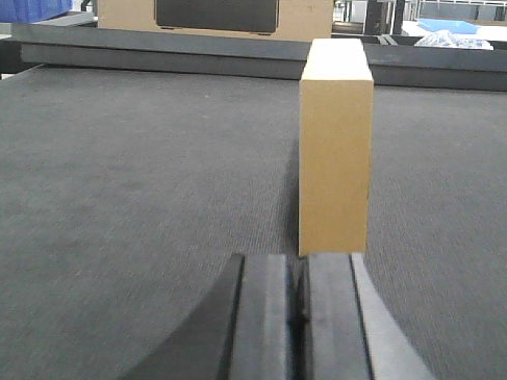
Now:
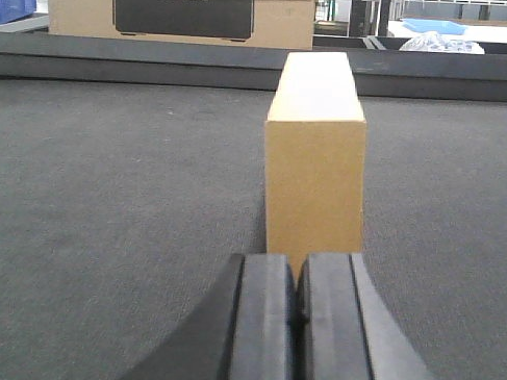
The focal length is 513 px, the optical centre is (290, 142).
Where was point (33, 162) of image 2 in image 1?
[98, 132]
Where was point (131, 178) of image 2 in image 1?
[180, 144]
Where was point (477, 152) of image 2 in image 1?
[476, 131]
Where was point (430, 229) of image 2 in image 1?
[429, 185]
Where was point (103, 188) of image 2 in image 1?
[158, 151]
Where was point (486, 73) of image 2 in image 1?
[490, 65]
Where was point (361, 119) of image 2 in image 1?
[370, 79]
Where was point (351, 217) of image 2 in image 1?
[362, 152]
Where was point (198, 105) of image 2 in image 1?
[229, 90]
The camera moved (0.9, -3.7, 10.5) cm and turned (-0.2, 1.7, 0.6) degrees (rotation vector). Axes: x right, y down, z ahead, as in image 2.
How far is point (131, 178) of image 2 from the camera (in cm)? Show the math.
Same point in image 1: (180, 144)
Lens distortion: small
With the camera's turn undone = (180, 144) rotated by (0.2, -1.7, -0.6) degrees = (164, 143)
Parallax in y = 143 - 178 = -35 px
Pixels from centre = 143 - 142 = 1 px
Depth = (focal length * move down - pixels from centre * move ahead) / parallax = (513 * (-3.7) - 1 * 10.5) / (-35) = (-1898.1 - 10.5) / (-35) = -1908.6 / (-35) = 54.5 cm
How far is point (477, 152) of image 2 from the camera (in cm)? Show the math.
Same point in image 1: (476, 131)
Lens distortion: small
With the camera's turn undone = (476, 131) rotated by (0.2, -1.7, -0.6) degrees = (459, 127)
Parallax in y = 127 - 152 = -25 px
Pixels from centre = 127 - 142 = -15 px
Depth = (focal length * move down - pixels from centre * move ahead) / parallax = (513 * (-3.7) - (-15) * 10.5) / (-25) = (-1898.1 - (-157.5)) / (-25) = -1740.6 / (-25) = 69.6 cm
